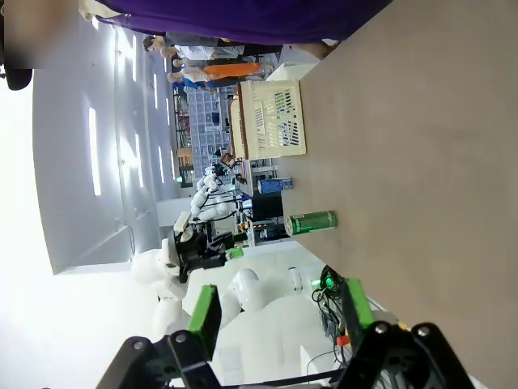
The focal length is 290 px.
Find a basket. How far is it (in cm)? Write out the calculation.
Location: (272, 121)
Endpoints: (268, 81), (277, 157)
Apparent span = sqrt((277 - 268)^2 + (157 - 81)^2) = 77 px
Physical span ≈ 23.3 cm
Distance = focal length * physical span / apparent span = 290 * 23.3 / 77 = 87.8 cm
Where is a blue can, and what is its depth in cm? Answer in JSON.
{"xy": [275, 185], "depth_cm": 105.4}
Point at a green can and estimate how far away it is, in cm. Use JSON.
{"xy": [312, 223], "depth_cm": 70.5}
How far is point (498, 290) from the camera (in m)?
0.260
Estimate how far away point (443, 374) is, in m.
0.067
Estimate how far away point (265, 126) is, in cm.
85.7
